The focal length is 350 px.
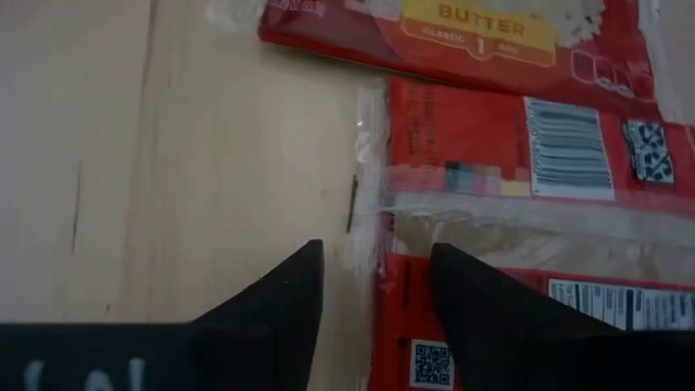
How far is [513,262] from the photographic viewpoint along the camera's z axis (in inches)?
4.32

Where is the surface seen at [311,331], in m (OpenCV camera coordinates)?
(-0.009, 0.032, 0.084)

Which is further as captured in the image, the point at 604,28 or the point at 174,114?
the point at 604,28

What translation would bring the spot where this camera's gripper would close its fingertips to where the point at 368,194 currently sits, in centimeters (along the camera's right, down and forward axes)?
(-0.4, -2.0, 0.5)

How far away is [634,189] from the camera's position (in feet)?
0.40

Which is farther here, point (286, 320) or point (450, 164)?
point (450, 164)

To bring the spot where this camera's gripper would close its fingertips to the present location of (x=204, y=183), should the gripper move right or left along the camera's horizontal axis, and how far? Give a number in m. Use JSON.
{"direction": "left", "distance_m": 0.054}

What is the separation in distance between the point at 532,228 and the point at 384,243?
49 mm

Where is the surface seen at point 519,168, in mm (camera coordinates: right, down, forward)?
(57, -10, 118)

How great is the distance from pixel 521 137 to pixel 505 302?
0.245 ft

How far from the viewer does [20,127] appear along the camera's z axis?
0.328 ft

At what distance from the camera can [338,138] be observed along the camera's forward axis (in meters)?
0.12

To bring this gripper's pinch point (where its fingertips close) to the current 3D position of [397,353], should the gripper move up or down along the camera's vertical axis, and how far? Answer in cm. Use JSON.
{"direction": "down", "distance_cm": 2.4}

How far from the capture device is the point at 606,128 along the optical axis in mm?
128

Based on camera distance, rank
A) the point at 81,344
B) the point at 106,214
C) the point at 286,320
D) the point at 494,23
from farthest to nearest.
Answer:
the point at 494,23
the point at 106,214
the point at 286,320
the point at 81,344

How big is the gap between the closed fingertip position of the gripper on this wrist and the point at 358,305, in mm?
16

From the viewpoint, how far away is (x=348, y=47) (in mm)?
120

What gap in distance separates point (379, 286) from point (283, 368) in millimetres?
47

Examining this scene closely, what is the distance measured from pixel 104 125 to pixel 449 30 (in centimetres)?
12.1

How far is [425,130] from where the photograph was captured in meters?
0.12

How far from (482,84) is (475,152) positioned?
0.03 meters

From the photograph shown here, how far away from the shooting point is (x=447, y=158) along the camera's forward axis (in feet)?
0.38

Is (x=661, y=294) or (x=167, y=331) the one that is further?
(x=661, y=294)

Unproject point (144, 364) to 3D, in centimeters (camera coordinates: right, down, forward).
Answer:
(-2.0, 1.6, 3.4)

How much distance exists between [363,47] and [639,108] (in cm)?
11.4

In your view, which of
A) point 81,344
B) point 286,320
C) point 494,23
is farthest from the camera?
point 494,23

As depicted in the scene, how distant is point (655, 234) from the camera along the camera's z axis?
11.9cm
